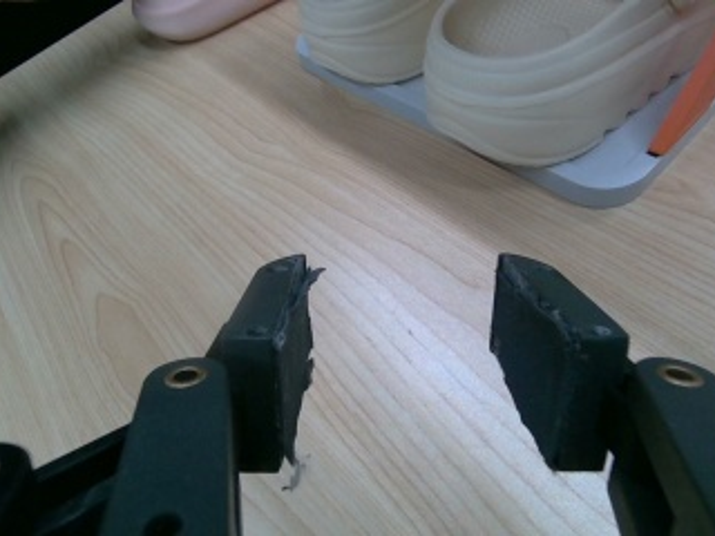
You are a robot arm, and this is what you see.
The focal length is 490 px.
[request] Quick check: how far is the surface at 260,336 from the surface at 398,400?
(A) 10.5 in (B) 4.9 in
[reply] (B)
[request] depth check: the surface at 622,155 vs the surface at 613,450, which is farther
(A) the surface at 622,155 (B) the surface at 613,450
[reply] (A)
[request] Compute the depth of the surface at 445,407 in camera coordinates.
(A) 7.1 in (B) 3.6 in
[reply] (A)
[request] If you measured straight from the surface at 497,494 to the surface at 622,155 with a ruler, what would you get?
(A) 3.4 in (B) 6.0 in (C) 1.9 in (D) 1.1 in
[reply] (B)
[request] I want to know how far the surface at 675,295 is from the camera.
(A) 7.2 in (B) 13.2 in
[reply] (A)
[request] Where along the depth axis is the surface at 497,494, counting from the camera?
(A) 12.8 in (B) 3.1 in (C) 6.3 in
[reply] (C)
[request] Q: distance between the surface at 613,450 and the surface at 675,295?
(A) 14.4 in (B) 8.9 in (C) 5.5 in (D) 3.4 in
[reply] (C)
